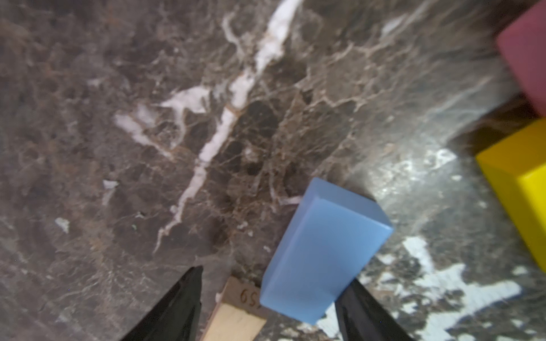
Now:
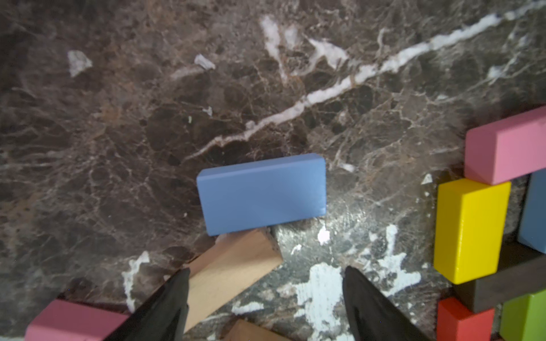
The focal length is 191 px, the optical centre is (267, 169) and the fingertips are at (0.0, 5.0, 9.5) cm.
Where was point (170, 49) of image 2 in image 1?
[88, 187]
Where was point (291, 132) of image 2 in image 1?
[210, 197]
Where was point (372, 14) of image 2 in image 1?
[199, 15]
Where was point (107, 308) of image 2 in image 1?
out of view
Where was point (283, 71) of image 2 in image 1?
[163, 150]
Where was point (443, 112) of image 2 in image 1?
[411, 46]
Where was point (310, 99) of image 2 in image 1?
[204, 158]
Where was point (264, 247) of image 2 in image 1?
[240, 313]
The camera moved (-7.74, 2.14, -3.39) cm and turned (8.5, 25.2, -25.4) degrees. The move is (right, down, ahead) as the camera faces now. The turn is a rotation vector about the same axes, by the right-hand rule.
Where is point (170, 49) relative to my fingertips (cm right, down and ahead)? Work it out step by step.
In image 1: (88, 187)
Lens distortion: small
With the camera's turn undone = (88, 187) rotated by (-8.5, -25.2, 25.4) degrees = (-189, 63)
Parallax in x = -189 - 170 = -359 px
Pixels from centre = -189 - 267 = -456 px
Depth = (focal length · move right - pixels from centre · move ahead) / parallax = (191 · (-7.74) - (-456) · (-3.39)) / (-359) = (-1478.34 - 1545.84) / (-359) = -3024.18 / (-359) = 8.4 cm
Right of the camera ≈ -4.3 cm
Down from the camera ≈ -5.0 cm
From the fingertips = (right, down, depth) - fingertips = (-4.3, -5.0, 8.4) - (0.0, 5.0, 9.5) = (-4.3, -10.0, -1.1) cm
Would closing now pinch that exact spot? no
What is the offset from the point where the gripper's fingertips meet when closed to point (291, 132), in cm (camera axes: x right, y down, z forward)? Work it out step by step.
In image 1: (210, 197)
Lens distortion: small
With the camera's turn undone = (210, 197) rotated by (-8.5, -25.2, 25.4) degrees = (78, 180)
Parallax in x = 78 - 291 = -213 px
Pixels from centre = 78 - 267 = -189 px
Depth = (focal length · move right - pixels from centre · move ahead) / parallax = (191 · (-7.74) - (-189) · (-3.39)) / (-213) = (-1478.34 - 640.71) / (-213) = -2119.05 / (-213) = 9.9 cm
Right of the camera = (x - centre x) · depth / focal length = (291 - 267) · 9.9 / 191 = 1.2 cm
Down from the camera = (y - centre y) · depth / focal length = (132 - 169) · 9.9 / 191 = -1.9 cm
From the fingertips = (right, down, depth) - fingertips = (1.2, -1.9, 9.9) - (0.0, 5.0, 9.5) = (1.2, -6.9, 0.4) cm
Would closing now pinch that exact spot? no
